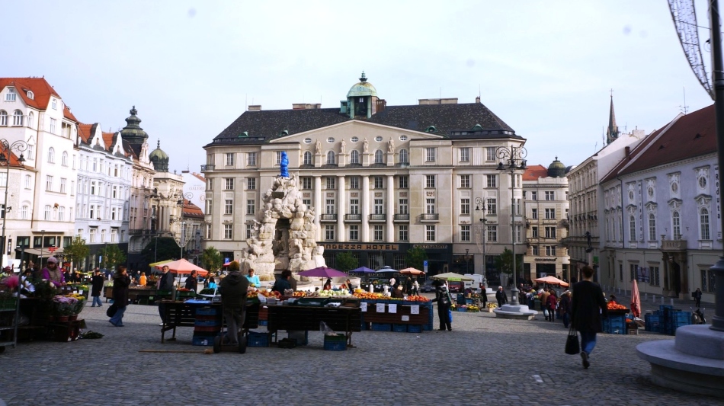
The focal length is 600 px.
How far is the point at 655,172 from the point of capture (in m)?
46.2

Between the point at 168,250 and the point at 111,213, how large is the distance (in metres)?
10.8

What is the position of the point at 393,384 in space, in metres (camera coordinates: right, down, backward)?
(0.46, 2.66, -8.78)

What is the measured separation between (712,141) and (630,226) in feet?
43.9

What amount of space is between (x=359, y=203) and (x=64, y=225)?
3067 cm

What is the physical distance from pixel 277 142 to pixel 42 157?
25.6m

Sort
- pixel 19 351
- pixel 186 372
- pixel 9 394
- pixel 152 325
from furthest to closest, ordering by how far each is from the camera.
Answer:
pixel 152 325
pixel 19 351
pixel 186 372
pixel 9 394

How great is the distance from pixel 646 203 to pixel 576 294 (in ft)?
137

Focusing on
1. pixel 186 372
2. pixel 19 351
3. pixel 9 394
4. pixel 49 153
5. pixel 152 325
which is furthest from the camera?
pixel 49 153

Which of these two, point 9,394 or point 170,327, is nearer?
point 9,394

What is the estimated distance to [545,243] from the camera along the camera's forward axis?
3142 inches

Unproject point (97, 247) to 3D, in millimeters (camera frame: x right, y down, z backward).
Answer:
(-29262, 4982, -66375)

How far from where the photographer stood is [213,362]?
34.4 ft

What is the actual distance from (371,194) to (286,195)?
32.6 metres

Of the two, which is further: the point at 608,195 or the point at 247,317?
the point at 608,195

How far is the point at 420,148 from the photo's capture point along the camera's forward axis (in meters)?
67.6

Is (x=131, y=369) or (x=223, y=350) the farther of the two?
(x=223, y=350)

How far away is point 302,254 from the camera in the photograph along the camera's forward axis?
116ft

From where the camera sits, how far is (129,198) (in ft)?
249

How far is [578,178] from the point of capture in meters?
70.5

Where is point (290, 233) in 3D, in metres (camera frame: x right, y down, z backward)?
(-4.32, 1.85, -36.31)

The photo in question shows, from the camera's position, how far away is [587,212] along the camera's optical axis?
65438mm

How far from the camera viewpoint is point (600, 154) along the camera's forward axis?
198ft
